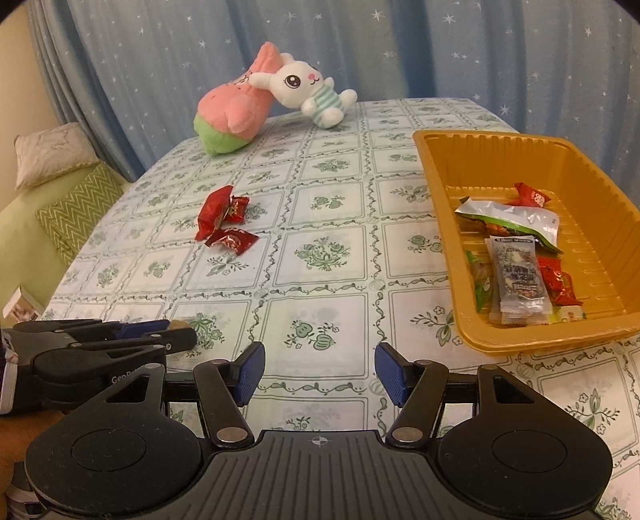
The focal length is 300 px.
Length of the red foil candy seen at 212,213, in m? It's 0.075 meters long.
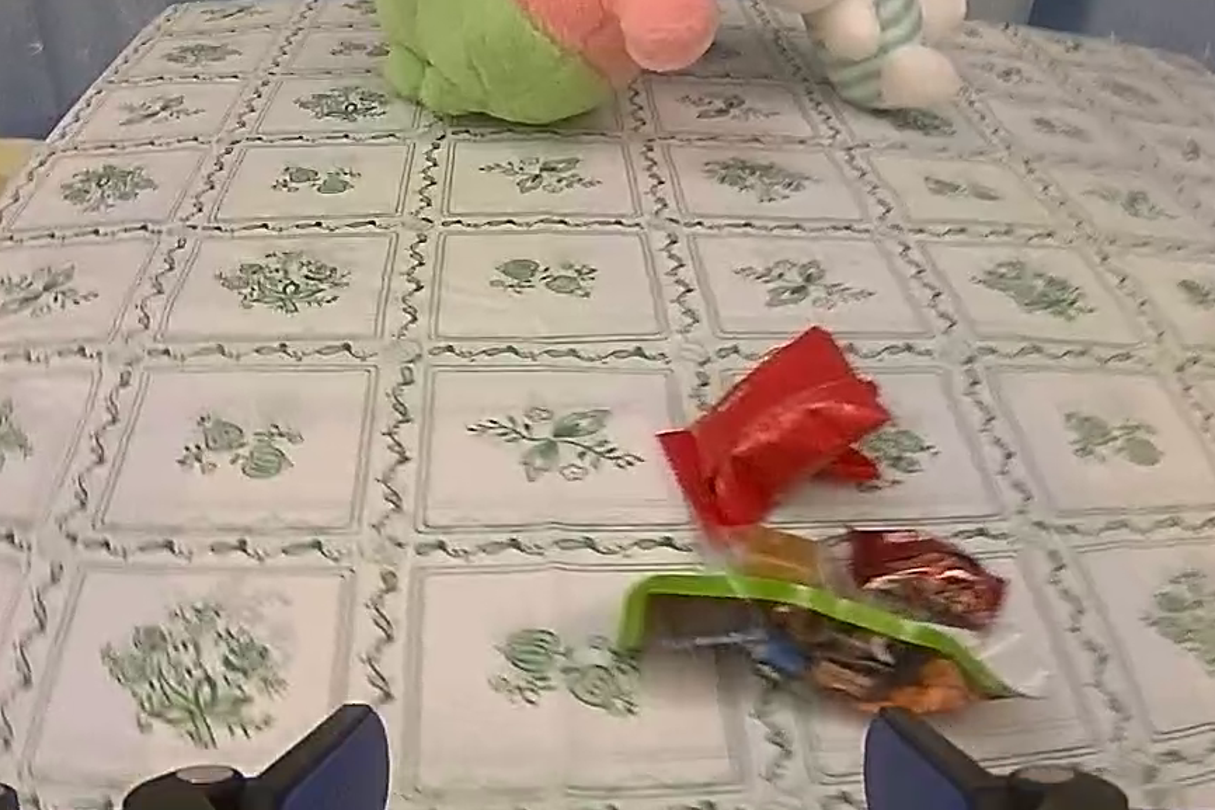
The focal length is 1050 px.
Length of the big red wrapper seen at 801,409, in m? It's 0.062 meters long.
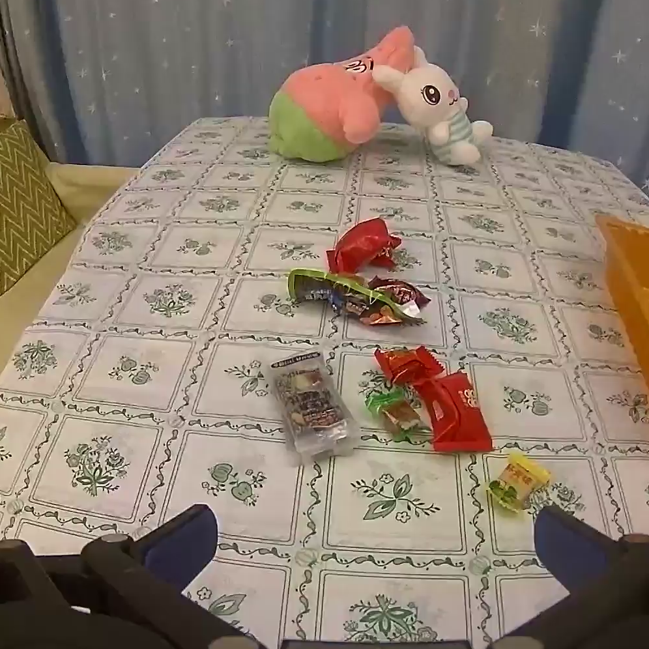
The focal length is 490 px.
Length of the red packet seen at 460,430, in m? It's 0.055 meters long.
